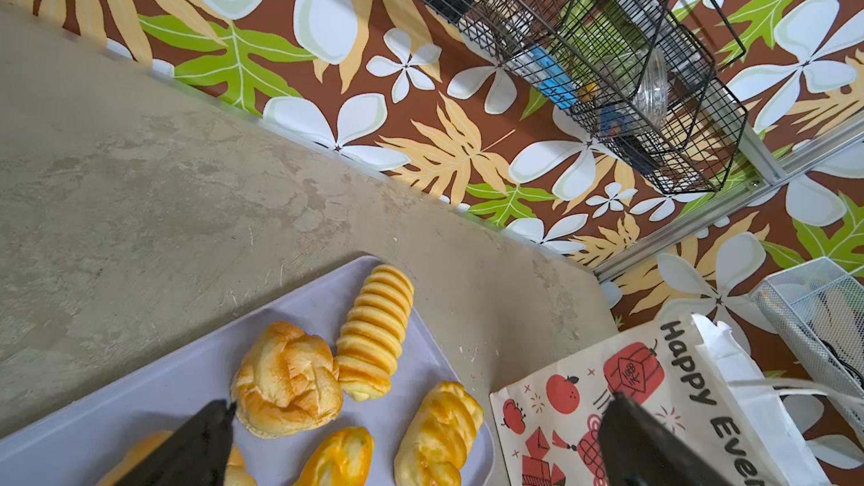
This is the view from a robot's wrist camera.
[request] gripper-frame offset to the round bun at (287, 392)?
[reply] left by 4.3 inches / down by 6.8 inches / forward by 5.8 inches
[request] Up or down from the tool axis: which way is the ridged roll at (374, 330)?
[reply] down
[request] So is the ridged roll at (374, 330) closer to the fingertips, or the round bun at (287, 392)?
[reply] round bun
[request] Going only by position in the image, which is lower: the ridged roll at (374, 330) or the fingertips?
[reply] the fingertips
